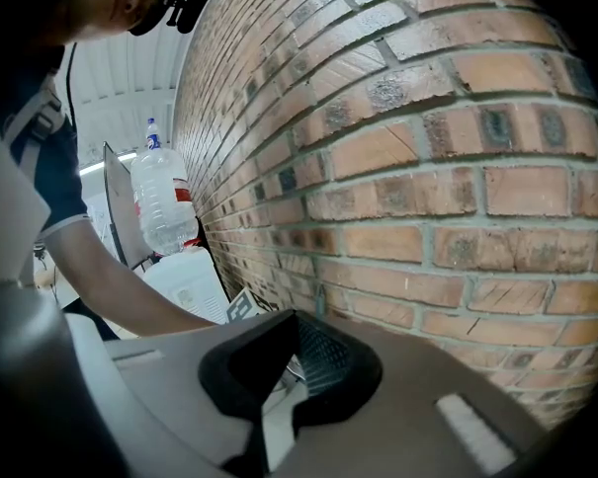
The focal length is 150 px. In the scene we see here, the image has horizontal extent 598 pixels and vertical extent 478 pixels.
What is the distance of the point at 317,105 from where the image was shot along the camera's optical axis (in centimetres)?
17.5

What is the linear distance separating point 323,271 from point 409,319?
0.556ft

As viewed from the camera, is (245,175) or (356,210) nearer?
(356,210)

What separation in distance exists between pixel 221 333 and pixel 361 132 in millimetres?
235

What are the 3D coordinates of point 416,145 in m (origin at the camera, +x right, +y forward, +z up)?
(0.127, 0.120, 0.100)

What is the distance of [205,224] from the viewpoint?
0.98 metres

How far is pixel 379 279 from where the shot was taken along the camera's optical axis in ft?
0.67

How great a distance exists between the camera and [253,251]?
19.09 inches

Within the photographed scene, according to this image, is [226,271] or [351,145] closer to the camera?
[351,145]

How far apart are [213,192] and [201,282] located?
407 mm

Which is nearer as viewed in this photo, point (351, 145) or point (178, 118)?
point (351, 145)

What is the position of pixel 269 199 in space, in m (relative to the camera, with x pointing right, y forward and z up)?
(-0.068, 0.329, 0.092)

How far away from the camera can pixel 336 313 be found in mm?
296

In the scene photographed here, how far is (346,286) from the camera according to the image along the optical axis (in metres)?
0.26

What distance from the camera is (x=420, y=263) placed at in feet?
0.51

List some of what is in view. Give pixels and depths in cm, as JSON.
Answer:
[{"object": "bottle", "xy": [163, 201], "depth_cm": 44.3}]

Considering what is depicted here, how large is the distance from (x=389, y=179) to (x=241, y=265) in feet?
2.06

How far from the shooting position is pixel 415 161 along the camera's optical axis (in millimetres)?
127
